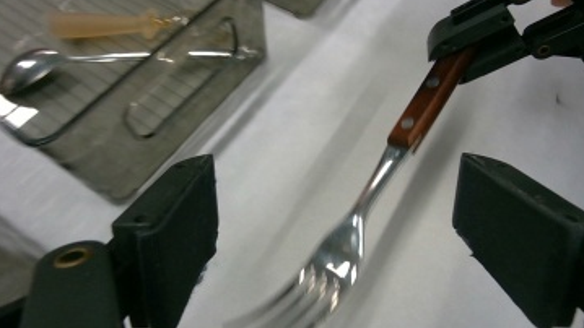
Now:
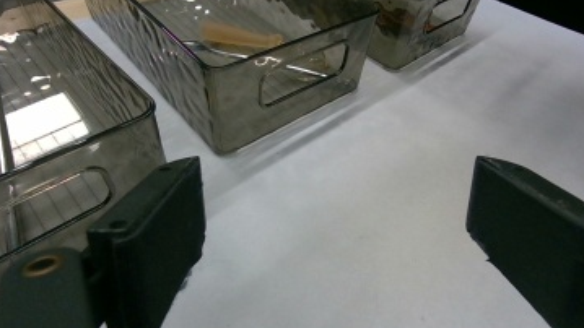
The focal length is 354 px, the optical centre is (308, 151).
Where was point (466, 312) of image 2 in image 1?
[427, 319]
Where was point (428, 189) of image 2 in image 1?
[369, 174]
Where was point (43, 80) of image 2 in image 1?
out of view
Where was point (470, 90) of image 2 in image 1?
[401, 19]
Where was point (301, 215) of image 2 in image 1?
[230, 255]
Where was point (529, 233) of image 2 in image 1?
on the gripper
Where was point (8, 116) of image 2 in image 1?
out of view
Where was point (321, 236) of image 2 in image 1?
[257, 275]
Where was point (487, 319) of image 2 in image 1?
[449, 319]
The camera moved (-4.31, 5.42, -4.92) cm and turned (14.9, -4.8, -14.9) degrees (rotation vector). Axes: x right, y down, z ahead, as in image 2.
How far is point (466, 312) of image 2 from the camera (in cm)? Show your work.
In image 1: (427, 319)
Lens distortion: small
Without the rotation = (427, 319) rotated by (-14.9, 4.8, 14.9) degrees = (416, 496)
Parallax in y = 496 - 312 = 184 px
Pixels from centre = 496 - 151 = 345 px
Depth = (focal length · move down - pixels from centre · move ahead) / parallax = (354 · 5.42 - 345 · (-4.92)) / 184 = (1918.68 - (-1697.4)) / 184 = 3616.08 / 184 = 19.7 cm
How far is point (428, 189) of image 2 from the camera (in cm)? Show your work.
In image 1: (369, 174)
Lens distortion: small
Without the rotation = (369, 174) rotated by (-14.9, 4.8, 14.9) degrees = (383, 291)
Parallax in y = 291 - 189 = 102 px
Pixels from centre = 291 - 151 = 140 px
Depth = (focal length · move down - pixels from centre · move ahead) / parallax = (354 · 5.42 - 140 · (-4.92)) / 102 = (1918.68 - (-688.8)) / 102 = 2607.48 / 102 = 25.6 cm
